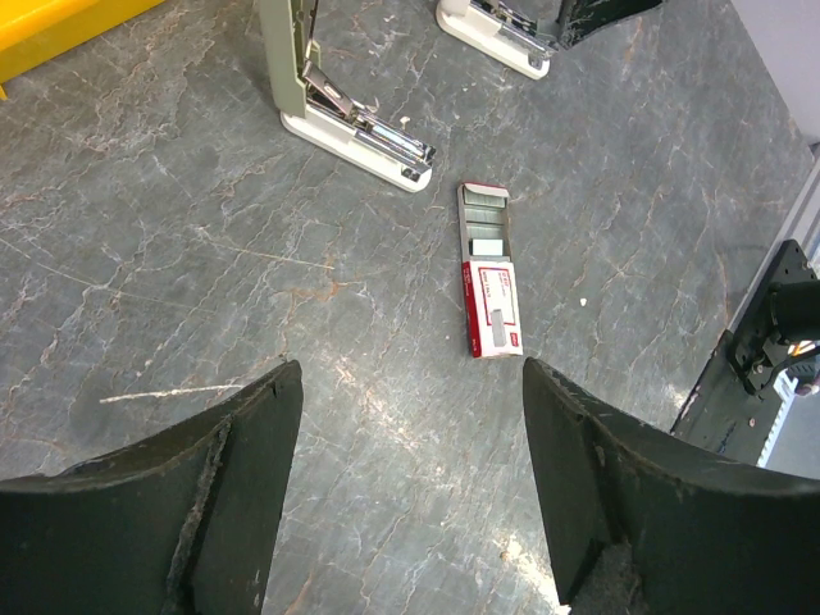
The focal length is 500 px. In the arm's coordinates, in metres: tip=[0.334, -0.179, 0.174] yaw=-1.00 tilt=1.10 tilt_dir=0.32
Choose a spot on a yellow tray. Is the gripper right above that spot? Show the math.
Yellow tray: at (39, 28)
Going straight down, the gripper lands at: (289, 386)
Gap right in the picture ≈ -0.125 m
Gap up in the picture ≈ 0.148 m
Picture right, in the arm's axes = (cos(yaw), sin(yaw)) = (cos(-1.00), sin(-1.00)) = (0.540, -0.841)
Picture up, in the arm's axes = (-sin(yaw), cos(yaw)) = (0.841, 0.540)
Move = gap right × picture right + gap up × picture up = -0.125 × (0.540, -0.841) + 0.148 × (0.841, 0.540) = (0.057, 0.185) m
New position = tip + move = (0.334, -0.179) + (0.057, 0.185) = (0.391, 0.006) m
Length of the move = √(0.057² + 0.185²) = 0.194 m
Lined up (within 0.02 m)? 0.194 ≥ 0.02, so no
